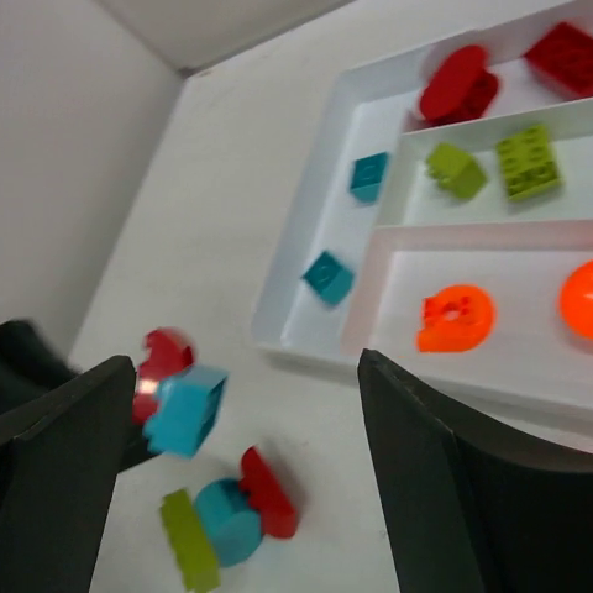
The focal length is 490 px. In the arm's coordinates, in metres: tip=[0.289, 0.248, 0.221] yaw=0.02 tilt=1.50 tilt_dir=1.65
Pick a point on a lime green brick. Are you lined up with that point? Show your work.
Lime green brick: pixel (195, 556)
Where the gripper would land if lowered straight down: (489, 482)
Error right in the image ≈ -0.182 m
Error up in the image ≈ -0.025 m
Image right, in the arm's axes = (cos(yaw), sin(yaw)) = (cos(0.02), sin(0.02)) = (1.000, 0.020)
Image up, in the arm's axes = (-sin(yaw), cos(yaw)) = (-0.020, 1.000)
Move = error right × image right + error up × image up = -0.182 × (1.000, 0.020) + (-0.025) × (-0.020, 1.000) = (-0.181, -0.029) m
New position = tip + move = (0.289, 0.248) + (-0.181, -0.029) = (0.108, 0.219) m
Distance to move = √((-0.181)² + (-0.029)²) = 0.183 m
Lined up (within 0.02 m)? 0.183 ≥ 0.02, so no
